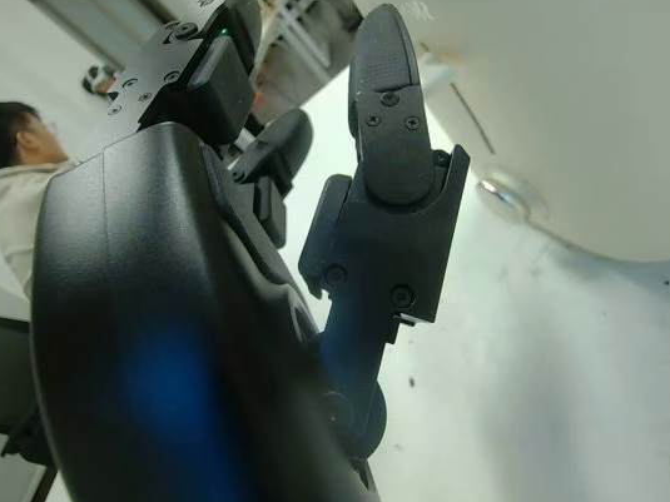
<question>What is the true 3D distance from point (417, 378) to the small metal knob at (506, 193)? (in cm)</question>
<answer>10.7</answer>
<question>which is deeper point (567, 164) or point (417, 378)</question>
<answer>point (417, 378)</answer>
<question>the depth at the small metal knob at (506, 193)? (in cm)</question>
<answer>17.5</answer>
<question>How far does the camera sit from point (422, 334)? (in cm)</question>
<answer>22.2</answer>
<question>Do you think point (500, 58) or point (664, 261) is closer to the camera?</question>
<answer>point (500, 58)</answer>
